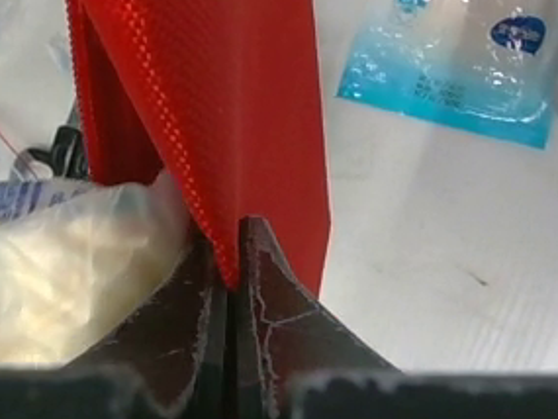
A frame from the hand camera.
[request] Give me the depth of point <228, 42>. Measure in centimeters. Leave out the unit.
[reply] 11.4
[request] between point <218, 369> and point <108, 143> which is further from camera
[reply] point <108, 143>
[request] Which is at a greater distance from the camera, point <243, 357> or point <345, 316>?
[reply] point <345, 316>
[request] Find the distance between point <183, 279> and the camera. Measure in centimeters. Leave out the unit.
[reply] 10.8
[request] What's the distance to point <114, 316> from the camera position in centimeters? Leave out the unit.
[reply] 11.6
